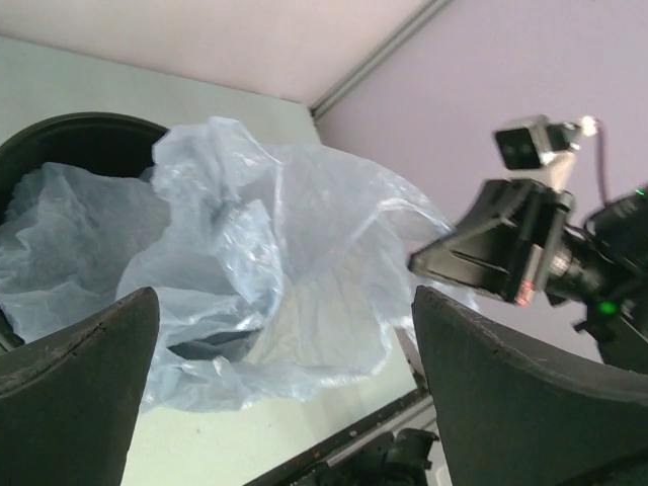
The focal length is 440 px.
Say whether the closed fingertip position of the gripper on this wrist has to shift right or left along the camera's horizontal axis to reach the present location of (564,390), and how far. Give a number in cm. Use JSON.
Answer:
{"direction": "right", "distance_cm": 5.1}

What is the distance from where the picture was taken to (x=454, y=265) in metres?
0.35

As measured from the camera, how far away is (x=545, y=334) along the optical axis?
0.83 m

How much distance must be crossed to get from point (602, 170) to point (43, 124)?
2.617 feet

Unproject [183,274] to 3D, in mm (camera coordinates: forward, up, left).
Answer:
(242, -18, 80)

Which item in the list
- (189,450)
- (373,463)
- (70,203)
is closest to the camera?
(70,203)

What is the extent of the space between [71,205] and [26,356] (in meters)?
0.26

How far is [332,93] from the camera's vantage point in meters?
1.09

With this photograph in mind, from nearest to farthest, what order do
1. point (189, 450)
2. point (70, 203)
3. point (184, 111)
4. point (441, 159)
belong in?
1. point (70, 203)
2. point (189, 450)
3. point (184, 111)
4. point (441, 159)

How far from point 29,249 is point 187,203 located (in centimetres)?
12.3

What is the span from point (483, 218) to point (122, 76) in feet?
2.13

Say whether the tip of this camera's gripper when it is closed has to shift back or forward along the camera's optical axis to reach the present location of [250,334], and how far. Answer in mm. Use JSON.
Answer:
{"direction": "forward", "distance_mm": 101}

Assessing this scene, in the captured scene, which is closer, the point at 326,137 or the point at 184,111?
the point at 184,111

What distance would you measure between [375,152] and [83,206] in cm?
81.1

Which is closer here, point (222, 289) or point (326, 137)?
point (222, 289)

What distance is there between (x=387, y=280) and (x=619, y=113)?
637mm

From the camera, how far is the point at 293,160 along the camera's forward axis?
33.6 centimetres

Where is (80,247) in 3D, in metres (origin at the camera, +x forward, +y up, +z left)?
(0.302, -0.003, 0.177)

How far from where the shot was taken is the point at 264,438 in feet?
2.06

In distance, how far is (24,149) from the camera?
0.30 metres

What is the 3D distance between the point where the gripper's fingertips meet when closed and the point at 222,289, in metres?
0.10

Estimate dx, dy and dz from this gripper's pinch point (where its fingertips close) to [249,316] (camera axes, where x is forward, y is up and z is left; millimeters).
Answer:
(89, -22, 28)

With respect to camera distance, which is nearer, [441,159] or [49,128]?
[49,128]

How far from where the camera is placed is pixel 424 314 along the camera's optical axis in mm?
139

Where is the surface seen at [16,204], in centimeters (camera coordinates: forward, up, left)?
(29.8, 2.9, 22.4)

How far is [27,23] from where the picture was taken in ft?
1.96

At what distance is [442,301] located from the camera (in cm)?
12.8
